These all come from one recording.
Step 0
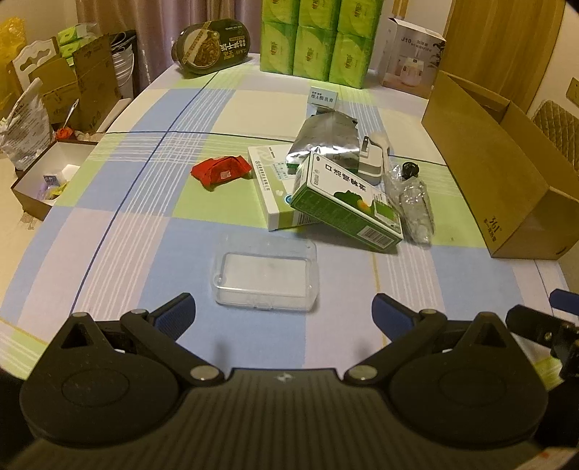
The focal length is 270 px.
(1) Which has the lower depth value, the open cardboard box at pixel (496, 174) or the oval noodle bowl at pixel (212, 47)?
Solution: Closer: the open cardboard box
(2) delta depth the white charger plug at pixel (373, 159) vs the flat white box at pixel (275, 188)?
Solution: 5.4 centimetres more distance.
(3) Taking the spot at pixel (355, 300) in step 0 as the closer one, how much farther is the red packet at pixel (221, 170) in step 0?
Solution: The red packet at pixel (221, 170) in step 0 sits 7.2 centimetres further back.
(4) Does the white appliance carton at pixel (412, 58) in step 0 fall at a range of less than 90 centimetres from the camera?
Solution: yes
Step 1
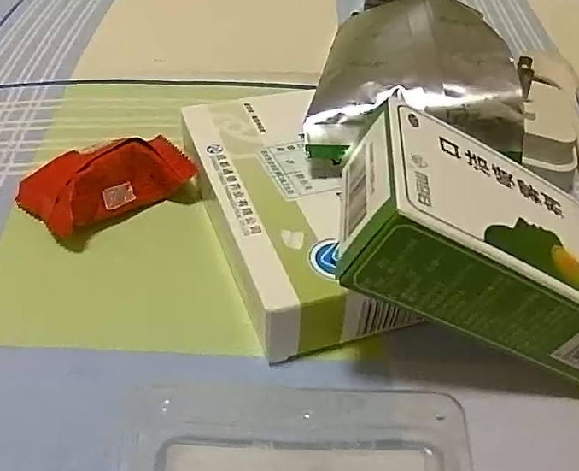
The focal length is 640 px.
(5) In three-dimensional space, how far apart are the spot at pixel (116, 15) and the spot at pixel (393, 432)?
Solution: Somewhere around 32.3 centimetres.
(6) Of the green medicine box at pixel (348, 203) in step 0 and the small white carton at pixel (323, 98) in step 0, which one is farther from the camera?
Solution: the small white carton
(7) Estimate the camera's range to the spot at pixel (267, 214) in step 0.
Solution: Depth: 26.5 centimetres.
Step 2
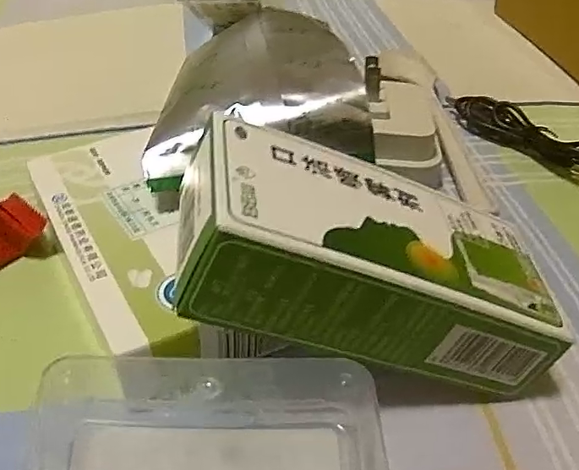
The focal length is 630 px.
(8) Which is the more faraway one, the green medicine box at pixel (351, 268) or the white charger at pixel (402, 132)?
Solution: The farther one is the white charger.
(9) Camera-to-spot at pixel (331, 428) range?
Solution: 13.7 centimetres or so.
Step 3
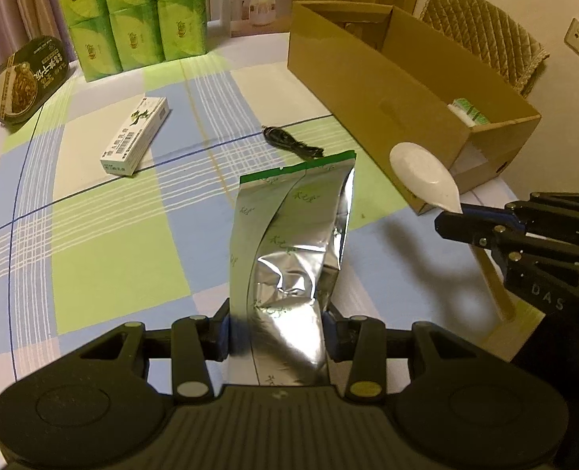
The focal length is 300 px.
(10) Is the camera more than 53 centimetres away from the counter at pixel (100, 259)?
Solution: no
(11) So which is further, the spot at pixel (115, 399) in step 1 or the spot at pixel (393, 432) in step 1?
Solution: That would be the spot at pixel (115, 399) in step 1.
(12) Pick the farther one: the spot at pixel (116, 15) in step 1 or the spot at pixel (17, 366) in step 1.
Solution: Farther: the spot at pixel (116, 15) in step 1
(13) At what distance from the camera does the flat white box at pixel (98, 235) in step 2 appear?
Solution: That's 20.5 centimetres.
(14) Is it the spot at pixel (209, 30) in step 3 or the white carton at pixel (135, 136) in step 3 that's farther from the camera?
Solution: The spot at pixel (209, 30) in step 3 is deeper.
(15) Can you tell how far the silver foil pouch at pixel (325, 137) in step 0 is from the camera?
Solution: Approximately 30.0 centimetres.
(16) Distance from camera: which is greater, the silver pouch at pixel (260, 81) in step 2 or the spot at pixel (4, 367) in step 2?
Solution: The silver pouch at pixel (260, 81) in step 2 is the farther one.
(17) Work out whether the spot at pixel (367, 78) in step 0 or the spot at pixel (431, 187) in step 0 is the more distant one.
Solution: Looks like the spot at pixel (367, 78) in step 0.
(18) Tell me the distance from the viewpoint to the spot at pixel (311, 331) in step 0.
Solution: About 21.3 centimetres.
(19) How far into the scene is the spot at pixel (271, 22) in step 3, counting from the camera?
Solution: That's 50.6 centimetres.
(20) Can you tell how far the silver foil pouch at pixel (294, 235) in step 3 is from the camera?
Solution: About 12.5 centimetres.
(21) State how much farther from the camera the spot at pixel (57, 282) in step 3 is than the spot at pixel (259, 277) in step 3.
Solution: Around 11.5 centimetres deeper.
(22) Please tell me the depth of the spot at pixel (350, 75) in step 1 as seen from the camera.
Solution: 24.5 centimetres or so.
